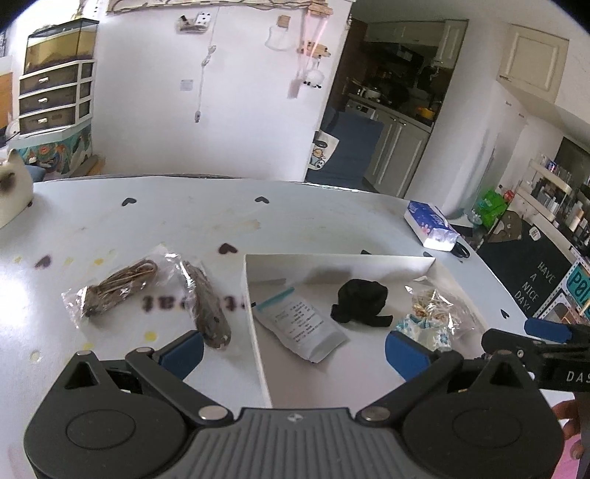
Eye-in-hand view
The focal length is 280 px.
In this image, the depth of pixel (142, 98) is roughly 95 cm.
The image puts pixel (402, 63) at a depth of 239 cm.
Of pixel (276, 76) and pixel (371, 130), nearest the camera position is pixel (276, 76).
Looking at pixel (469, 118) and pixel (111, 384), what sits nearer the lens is pixel (111, 384).
